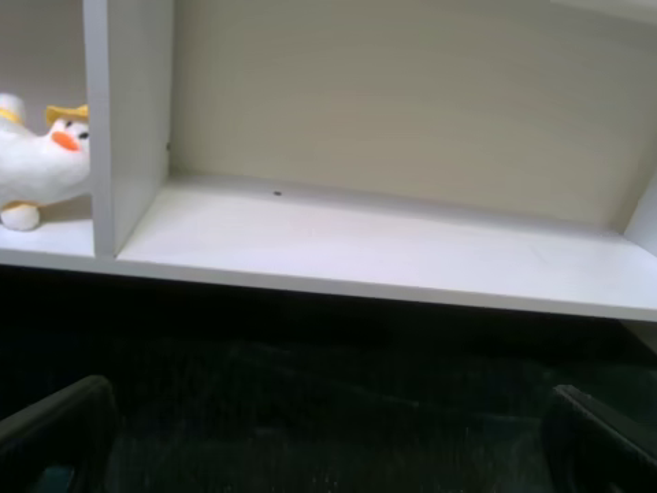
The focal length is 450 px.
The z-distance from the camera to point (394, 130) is 19 inches.
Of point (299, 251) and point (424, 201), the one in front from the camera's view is point (299, 251).
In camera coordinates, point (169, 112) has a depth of 17 inches.
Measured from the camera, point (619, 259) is 18 inches away.
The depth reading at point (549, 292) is 15 inches.
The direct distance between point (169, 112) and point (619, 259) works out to 19 inches.
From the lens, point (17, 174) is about 12 inches away.
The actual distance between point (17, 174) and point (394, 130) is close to 13 inches.
